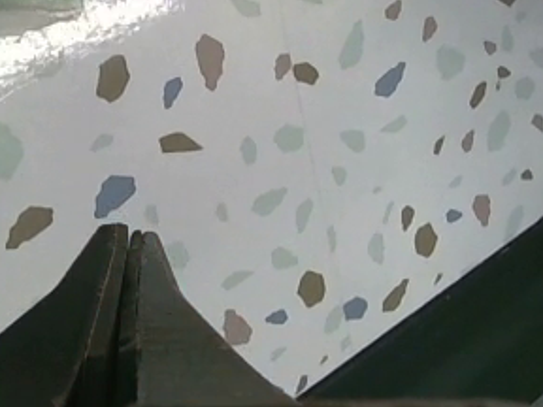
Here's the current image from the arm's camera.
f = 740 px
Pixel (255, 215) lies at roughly 30.2cm from the camera.
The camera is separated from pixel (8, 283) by 24.4cm.
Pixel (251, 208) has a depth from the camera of 29.9cm.
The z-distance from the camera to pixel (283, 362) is 33.9cm.
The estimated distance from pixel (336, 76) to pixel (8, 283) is 15.3cm.
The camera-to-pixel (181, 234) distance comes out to 28.2cm.
